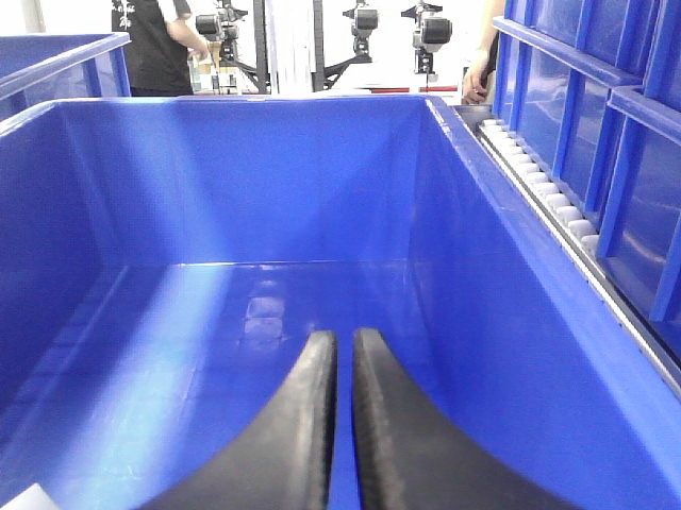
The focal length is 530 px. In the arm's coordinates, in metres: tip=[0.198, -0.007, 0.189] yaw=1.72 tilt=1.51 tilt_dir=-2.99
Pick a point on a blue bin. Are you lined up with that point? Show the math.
Blue bin: pixel (447, 137)
Where the gripper would land if it went straight down: below the image
Error right in the image ≈ 0.079 m
Error up in the image ≈ 0.279 m
Image right, in the arm's axes = (cos(yaw), sin(yaw)) = (cos(1.72), sin(1.72)) = (-0.149, 0.989)
Image up, in the arm's axes = (-sin(yaw), cos(yaw)) = (-0.989, -0.149)
Move = error right × image right + error up × image up = 0.079 × (-0.149, 0.989) + 0.279 × (-0.989, -0.149) = (-0.288, 0.037) m
Target = tip + move = (0.198, -0.007) + (-0.288, 0.037) = (-0.090, 0.030) m
Distance to move = √((-0.288)² + 0.037²) = 0.290 m
Lined up (within 0.02 m)? 0.290 ≥ 0.02, so no
